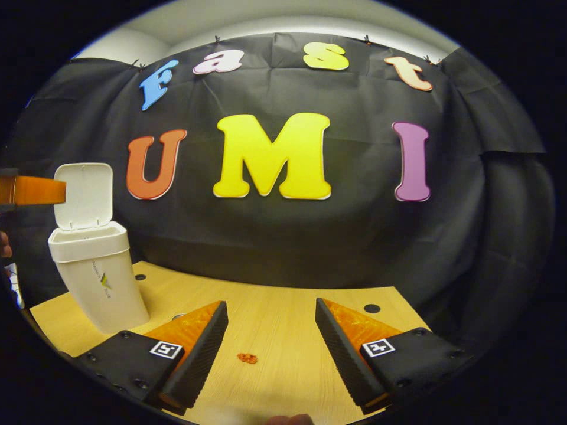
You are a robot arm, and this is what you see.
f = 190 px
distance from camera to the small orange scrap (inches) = 11.0
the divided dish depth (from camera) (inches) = No divided dish in this image
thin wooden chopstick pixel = Not in frame
